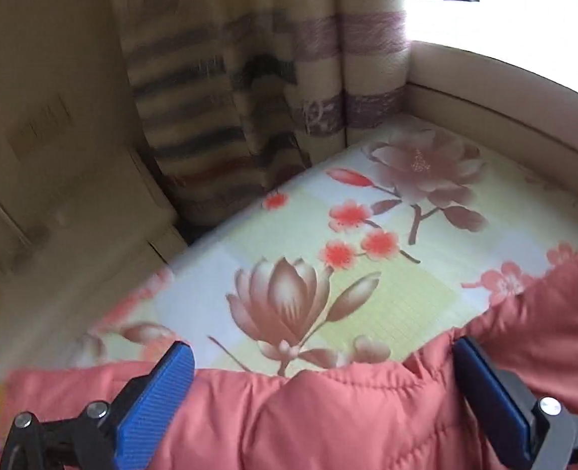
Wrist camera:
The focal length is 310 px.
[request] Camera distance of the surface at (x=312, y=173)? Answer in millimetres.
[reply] Roughly 201 mm.
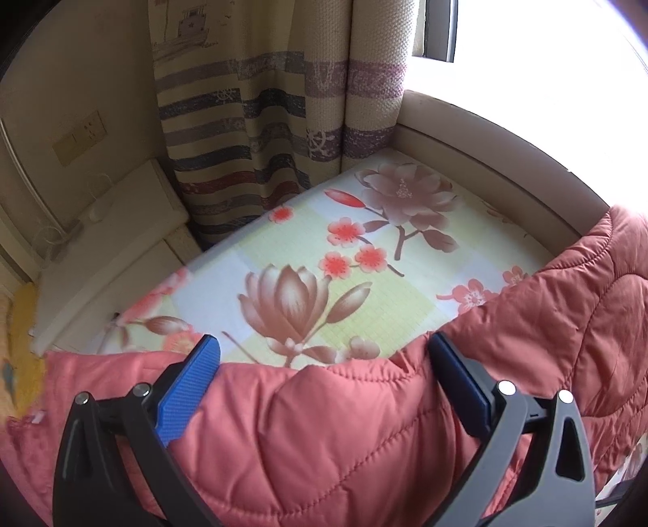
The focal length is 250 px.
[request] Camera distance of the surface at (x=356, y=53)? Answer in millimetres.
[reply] Roughly 135 mm.
